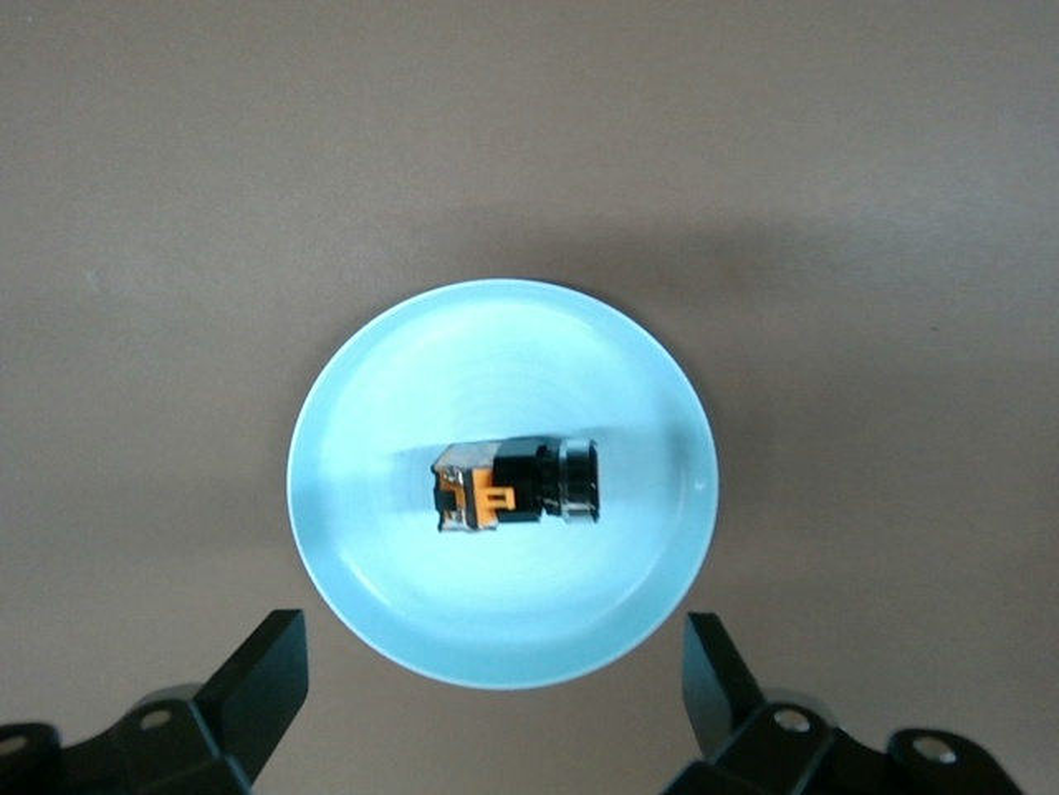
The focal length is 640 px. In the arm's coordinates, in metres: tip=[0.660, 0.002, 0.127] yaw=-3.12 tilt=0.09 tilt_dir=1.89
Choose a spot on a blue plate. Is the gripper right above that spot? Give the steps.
Blue plate: at (520, 605)
Spot straight below the gripper: (502, 520)
Offset right in the picture ≈ 0.006 m
Offset up in the picture ≈ -0.056 m
Picture right, in the arm's axes = (cos(yaw), sin(yaw)) = (cos(-3.12), sin(-3.12)) = (-1.000, -0.022)
Picture up, in the arm's axes = (-sin(yaw), cos(yaw)) = (0.022, -1.000)
Move = offset right × picture right + offset up × picture up = 0.006 × (-1.000, -0.022) + (-0.056) × (0.022, -1.000) = (-0.007, 0.056) m
New position = tip + move = (0.660, 0.002) + (-0.007, 0.056) = (0.653, 0.058) m
Distance to move = √((-0.007)² + 0.056²) = 0.056 m
Lined up (within 0.02 m)? 0.056 ≥ 0.02, so no
